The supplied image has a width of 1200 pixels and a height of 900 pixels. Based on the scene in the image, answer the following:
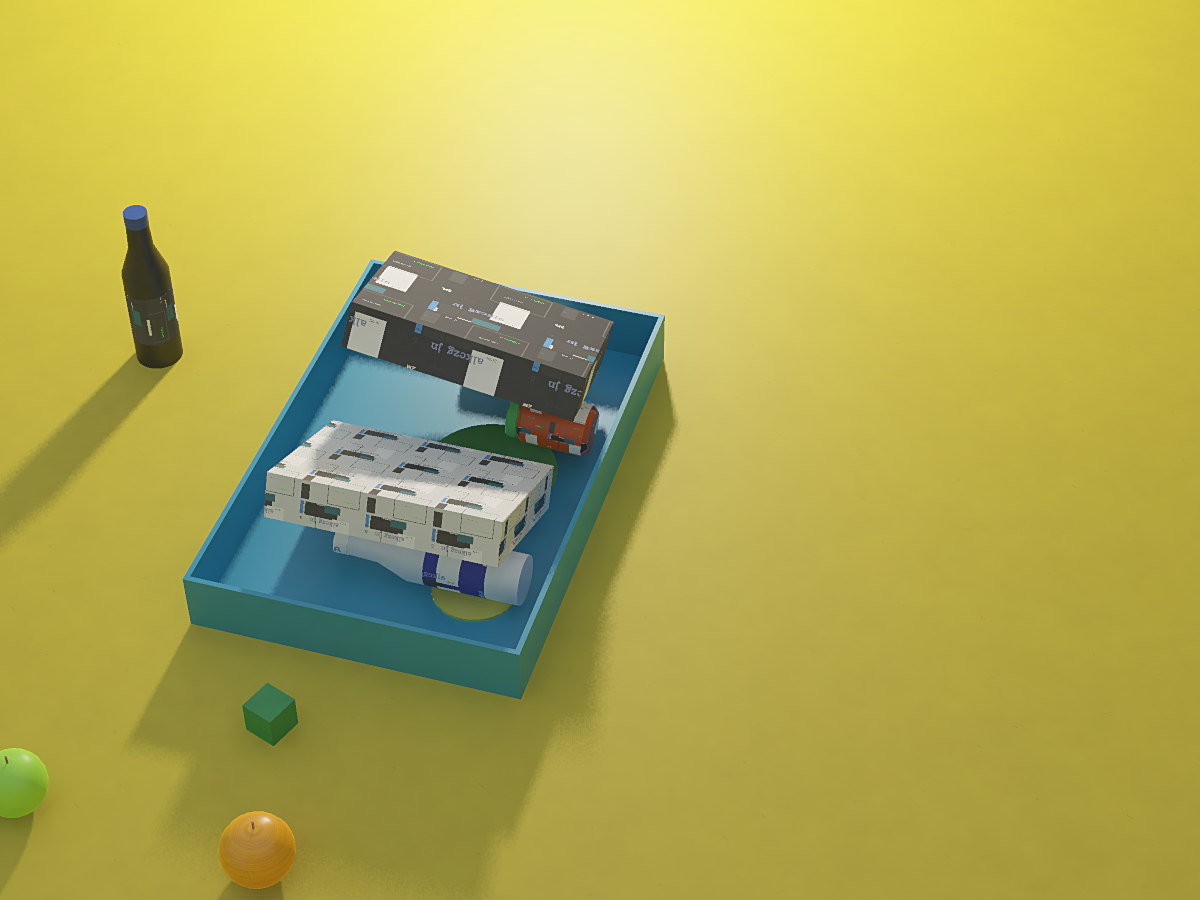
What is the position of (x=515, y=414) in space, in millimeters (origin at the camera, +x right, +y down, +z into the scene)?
(-103, -43, 2773)

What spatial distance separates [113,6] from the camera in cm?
356.9

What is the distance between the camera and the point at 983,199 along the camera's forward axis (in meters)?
3.208

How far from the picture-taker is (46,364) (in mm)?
2955

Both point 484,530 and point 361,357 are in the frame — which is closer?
point 484,530

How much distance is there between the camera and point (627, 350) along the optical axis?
9.714 ft

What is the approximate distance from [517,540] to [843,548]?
1.304 ft

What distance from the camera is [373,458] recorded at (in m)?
2.668

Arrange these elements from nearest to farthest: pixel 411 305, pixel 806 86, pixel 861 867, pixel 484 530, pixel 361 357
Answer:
1. pixel 861 867
2. pixel 484 530
3. pixel 411 305
4. pixel 361 357
5. pixel 806 86

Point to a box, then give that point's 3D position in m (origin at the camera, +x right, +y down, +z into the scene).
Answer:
[478,334], at (-0.144, -0.137, 2.711)

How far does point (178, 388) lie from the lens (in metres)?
2.921

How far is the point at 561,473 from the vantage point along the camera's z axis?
2.803 meters

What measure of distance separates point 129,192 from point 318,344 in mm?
442

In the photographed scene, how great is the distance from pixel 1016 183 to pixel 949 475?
615mm

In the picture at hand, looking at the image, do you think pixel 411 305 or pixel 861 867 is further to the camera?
pixel 411 305

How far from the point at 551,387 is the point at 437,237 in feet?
1.737

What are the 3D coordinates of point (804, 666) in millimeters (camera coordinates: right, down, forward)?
(231, 245, 2580)

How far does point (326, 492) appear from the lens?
257.6 centimetres
